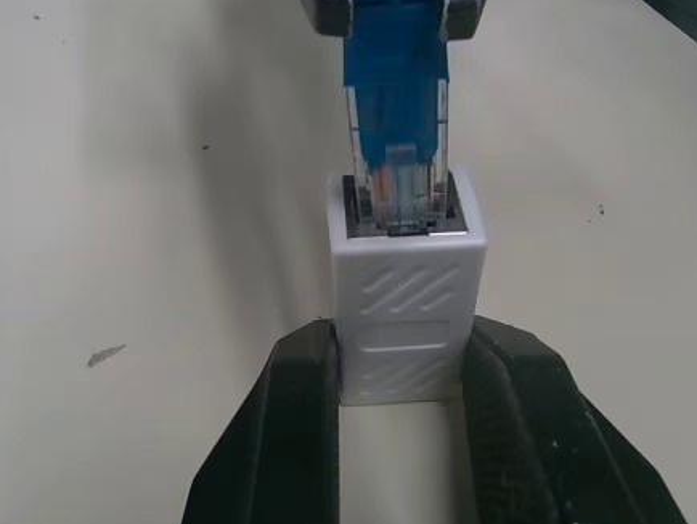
<question>Where along the depth axis is the white coupler at (408, 309), counting from the camera?</question>
<answer>89 millimetres</answer>
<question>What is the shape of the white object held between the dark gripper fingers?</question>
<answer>The white object is shaped like a rectangular box with slightly rounded edges.</answer>
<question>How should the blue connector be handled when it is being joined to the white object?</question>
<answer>The connector should be aligned with the opening and pushed in straight and gently, without twisting.</answer>
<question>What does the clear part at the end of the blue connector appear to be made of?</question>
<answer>The clear part appears to be made of transparent plastic.</answer>
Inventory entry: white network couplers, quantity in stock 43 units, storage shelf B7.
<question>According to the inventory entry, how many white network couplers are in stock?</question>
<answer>The inventory entry states that 43 units are in stock.</answer>
